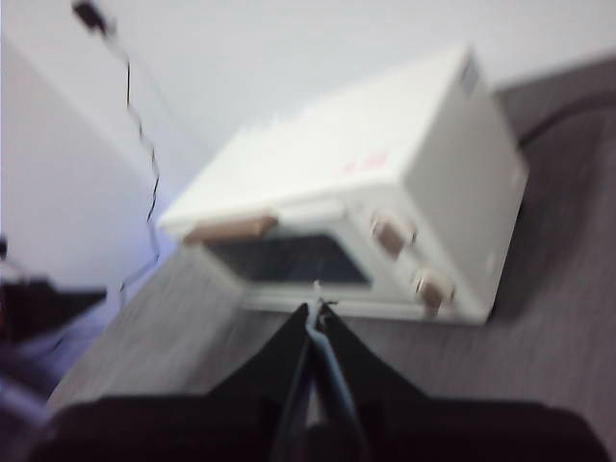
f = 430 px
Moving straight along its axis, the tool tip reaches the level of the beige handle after 27 centimeters.
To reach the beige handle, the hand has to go left.
